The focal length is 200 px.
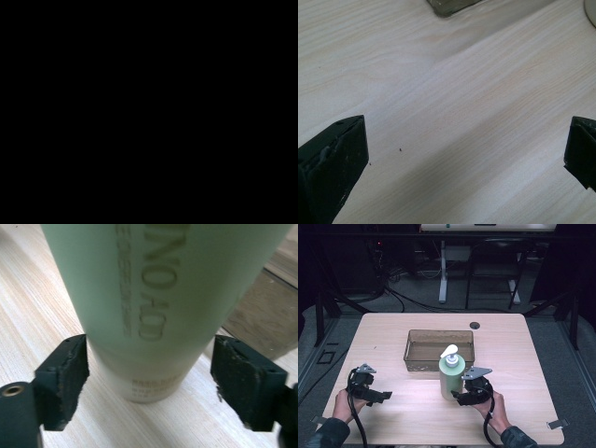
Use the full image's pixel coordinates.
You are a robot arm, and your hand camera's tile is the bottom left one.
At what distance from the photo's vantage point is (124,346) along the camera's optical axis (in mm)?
73

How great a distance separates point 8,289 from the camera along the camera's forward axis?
0.707 ft

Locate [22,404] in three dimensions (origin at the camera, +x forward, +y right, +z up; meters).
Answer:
(0.055, -0.036, -0.020)

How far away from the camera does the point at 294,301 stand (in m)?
0.14

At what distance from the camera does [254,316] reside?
0.17 meters

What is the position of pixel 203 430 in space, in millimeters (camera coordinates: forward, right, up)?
(160, 42, -73)

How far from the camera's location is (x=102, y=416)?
0.519 ft

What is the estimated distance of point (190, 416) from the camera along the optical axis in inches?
6.45

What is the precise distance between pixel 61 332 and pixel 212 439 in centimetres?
16.1

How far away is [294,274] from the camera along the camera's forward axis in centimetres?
13.0

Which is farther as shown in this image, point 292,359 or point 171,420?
point 292,359

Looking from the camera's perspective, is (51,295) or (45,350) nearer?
(45,350)

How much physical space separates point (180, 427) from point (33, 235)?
0.30 m

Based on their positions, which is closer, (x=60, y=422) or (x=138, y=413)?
(x=60, y=422)

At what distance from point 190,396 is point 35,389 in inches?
5.28

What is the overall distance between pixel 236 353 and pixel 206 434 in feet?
0.33

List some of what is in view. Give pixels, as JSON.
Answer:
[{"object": "bottle", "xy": [158, 294]}]

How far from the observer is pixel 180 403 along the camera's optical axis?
0.553 feet
